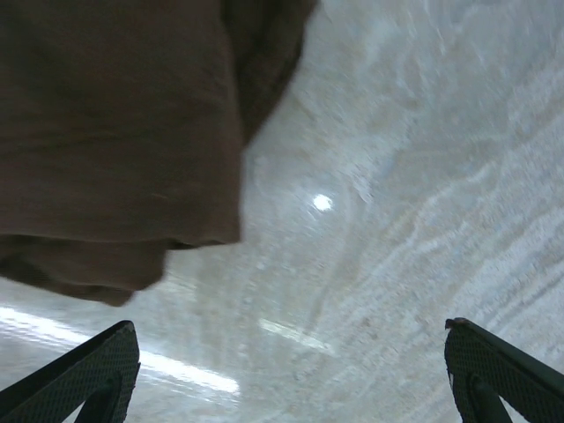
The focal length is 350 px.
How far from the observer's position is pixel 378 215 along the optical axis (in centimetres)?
25.2

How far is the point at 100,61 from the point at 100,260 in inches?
3.07

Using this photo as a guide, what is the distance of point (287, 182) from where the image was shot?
23.9 centimetres

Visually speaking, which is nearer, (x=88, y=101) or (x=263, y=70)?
(x=88, y=101)

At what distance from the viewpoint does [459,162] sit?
25.9 cm

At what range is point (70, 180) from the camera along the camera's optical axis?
11.8 cm

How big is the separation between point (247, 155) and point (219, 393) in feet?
0.551

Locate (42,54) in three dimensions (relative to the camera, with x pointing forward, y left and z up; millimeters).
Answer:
(113, 80, 52)

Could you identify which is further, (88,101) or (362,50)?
(362,50)

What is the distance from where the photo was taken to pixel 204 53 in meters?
0.129

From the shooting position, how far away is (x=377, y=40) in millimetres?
242

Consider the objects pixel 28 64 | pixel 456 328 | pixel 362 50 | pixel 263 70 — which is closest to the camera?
pixel 456 328

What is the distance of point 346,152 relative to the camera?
245mm

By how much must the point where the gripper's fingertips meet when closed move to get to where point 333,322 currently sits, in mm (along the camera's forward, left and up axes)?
(158, -33, -46)

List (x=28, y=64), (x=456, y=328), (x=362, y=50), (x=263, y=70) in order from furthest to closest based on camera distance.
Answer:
(x=362, y=50) → (x=263, y=70) → (x=28, y=64) → (x=456, y=328)

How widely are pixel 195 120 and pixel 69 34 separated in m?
0.048

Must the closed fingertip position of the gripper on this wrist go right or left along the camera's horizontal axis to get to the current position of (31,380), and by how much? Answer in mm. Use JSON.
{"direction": "left", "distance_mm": 49}

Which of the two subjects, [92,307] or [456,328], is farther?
[92,307]

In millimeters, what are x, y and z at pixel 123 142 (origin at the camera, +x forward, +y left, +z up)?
(122, 57, 25)

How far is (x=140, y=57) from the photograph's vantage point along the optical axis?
119 mm

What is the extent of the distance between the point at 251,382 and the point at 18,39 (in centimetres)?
23.2

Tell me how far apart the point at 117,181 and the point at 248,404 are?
19.8 cm

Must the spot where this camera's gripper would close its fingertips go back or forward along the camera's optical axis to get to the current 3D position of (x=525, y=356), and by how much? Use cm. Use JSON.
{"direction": "back", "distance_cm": 2.5}

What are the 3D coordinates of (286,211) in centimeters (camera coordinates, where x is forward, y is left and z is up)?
(24.1, -0.1, 0.1)

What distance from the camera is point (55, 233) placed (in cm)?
12.3

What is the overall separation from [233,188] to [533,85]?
0.850ft

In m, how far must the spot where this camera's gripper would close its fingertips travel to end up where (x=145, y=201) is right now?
0.071
